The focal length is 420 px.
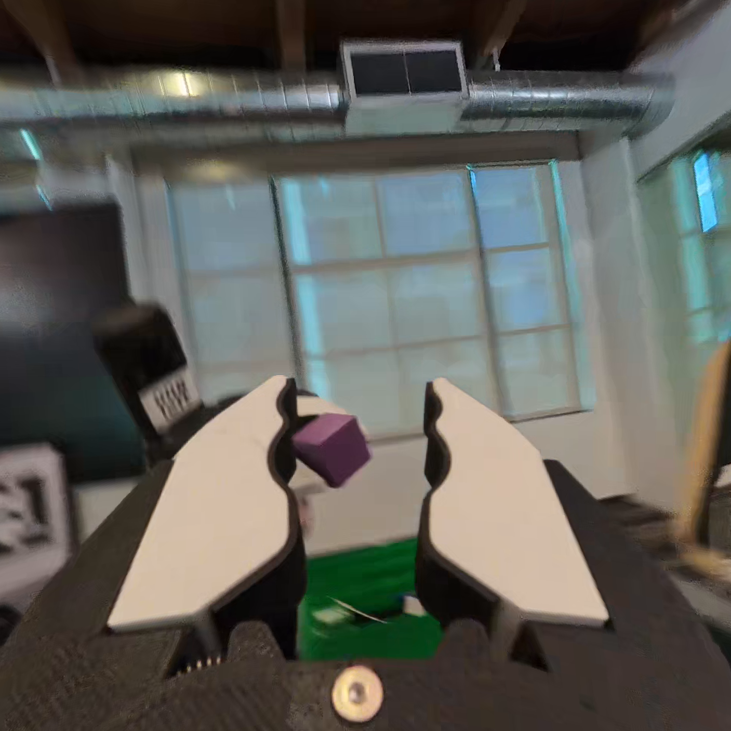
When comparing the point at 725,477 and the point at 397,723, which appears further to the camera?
the point at 725,477

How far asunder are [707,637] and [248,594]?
6.8 centimetres

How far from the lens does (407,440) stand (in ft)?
10.003

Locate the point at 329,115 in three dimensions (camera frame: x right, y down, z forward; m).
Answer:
(-0.208, -1.372, 2.493)

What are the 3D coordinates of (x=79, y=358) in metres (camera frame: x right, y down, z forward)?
(-0.924, -0.010, 1.354)

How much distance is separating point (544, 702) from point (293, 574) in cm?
4.3

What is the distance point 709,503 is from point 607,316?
11.257 feet

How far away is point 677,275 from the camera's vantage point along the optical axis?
10.491 feet

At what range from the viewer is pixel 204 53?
2769 mm

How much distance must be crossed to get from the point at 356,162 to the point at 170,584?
349.3cm

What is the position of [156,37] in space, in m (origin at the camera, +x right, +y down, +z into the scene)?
(-1.233, -1.897, 2.655)

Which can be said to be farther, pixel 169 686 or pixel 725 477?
pixel 725 477

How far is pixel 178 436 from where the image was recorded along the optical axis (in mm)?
269

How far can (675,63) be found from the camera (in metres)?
2.873

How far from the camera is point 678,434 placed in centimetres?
311.2

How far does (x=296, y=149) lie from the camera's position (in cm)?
312.4

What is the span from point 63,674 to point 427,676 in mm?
48

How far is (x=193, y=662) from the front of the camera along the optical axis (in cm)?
5.8

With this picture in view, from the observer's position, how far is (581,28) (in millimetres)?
3162
